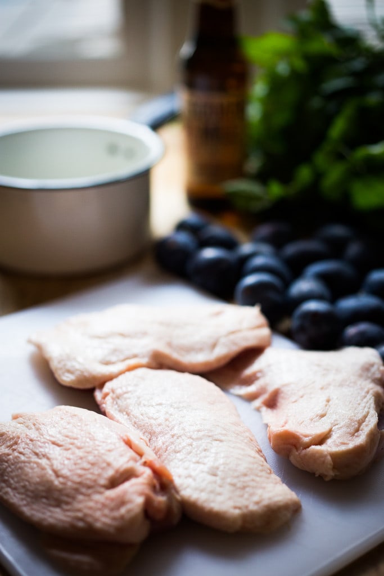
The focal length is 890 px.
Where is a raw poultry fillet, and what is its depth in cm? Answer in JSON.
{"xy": [148, 340], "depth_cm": 55.3}
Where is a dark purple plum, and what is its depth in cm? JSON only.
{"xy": [334, 276], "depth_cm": 62.0}
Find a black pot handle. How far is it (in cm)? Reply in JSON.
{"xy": [158, 111], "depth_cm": 78.4}
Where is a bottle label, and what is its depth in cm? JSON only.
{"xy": [213, 136], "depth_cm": 72.9}
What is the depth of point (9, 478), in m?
0.48
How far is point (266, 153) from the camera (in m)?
0.75
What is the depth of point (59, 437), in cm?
48.6
